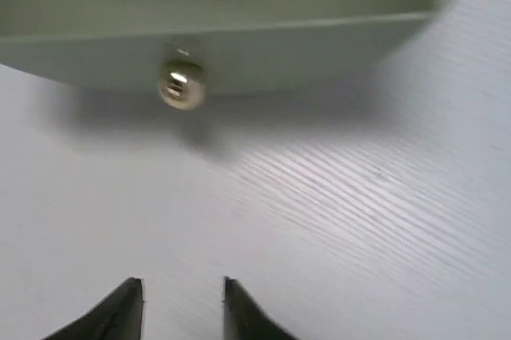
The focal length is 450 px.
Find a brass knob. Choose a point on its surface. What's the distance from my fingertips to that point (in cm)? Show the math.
Where the fingertips would meet: pixel (182, 288), depth ≈ 14.9 cm
Brass knob: pixel (182, 86), depth ≈ 21.4 cm
Forward = object depth - fingertip depth = 21.4 - 14.9 = 6.5 cm
Right of the fingertips ≈ -0.3 cm
Down from the fingertips ≈ -8.8 cm
Total distance = √(forward² + right² + down²) = √(6.5² + (-0.3)² + (-8.8)²) = 10.9 cm
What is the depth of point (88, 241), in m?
0.292
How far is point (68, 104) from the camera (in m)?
0.303
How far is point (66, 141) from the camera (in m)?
0.302
